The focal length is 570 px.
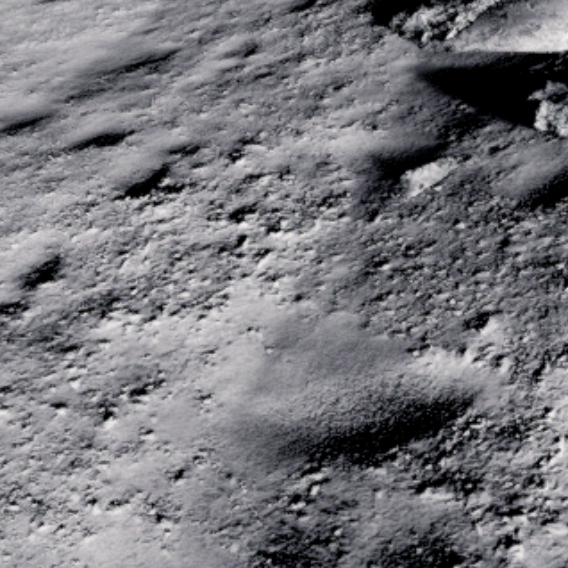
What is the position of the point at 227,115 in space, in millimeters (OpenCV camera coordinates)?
(-632, -1703, 6100)

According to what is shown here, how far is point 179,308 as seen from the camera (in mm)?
4163

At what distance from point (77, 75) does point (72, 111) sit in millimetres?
1064

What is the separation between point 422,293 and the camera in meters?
4.13

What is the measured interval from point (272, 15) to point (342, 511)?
22.1 feet

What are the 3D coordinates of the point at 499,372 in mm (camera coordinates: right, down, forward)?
(1203, 538, 3597)

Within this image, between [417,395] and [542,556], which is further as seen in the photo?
[417,395]

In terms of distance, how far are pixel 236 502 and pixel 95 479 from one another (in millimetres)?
838

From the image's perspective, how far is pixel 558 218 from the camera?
4.47m

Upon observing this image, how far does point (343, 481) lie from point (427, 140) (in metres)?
3.39

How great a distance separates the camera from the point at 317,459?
332 centimetres

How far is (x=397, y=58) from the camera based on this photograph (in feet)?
22.2

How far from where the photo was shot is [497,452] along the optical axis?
130 inches

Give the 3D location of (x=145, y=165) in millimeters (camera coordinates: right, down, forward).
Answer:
(-1336, -1107, 5402)

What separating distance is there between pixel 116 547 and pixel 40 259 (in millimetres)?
2569

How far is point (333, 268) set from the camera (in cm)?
446

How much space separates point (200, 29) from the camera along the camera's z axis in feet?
25.7

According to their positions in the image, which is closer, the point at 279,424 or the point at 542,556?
the point at 542,556

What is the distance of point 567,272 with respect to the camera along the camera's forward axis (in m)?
4.08

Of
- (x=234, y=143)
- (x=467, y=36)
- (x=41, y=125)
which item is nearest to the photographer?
(x=234, y=143)

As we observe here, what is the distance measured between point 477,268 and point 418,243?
47cm

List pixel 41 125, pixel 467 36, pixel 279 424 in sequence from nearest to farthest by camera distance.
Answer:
pixel 279 424
pixel 41 125
pixel 467 36

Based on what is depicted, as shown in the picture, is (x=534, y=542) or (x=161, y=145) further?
(x=161, y=145)
